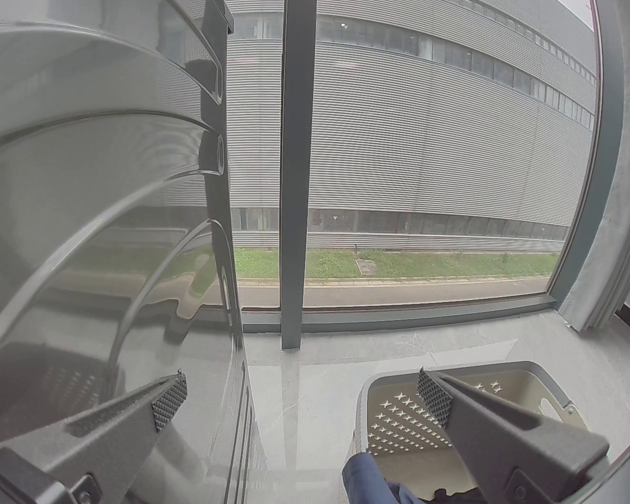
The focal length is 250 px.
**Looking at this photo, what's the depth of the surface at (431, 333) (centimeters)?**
93.9 centimeters

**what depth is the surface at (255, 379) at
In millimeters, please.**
700 millimeters

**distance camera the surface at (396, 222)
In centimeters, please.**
84.8 centimeters

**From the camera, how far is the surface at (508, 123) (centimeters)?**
72.4 centimeters

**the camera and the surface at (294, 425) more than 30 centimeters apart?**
yes

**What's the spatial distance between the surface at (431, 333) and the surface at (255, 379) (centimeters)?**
70.3 centimeters

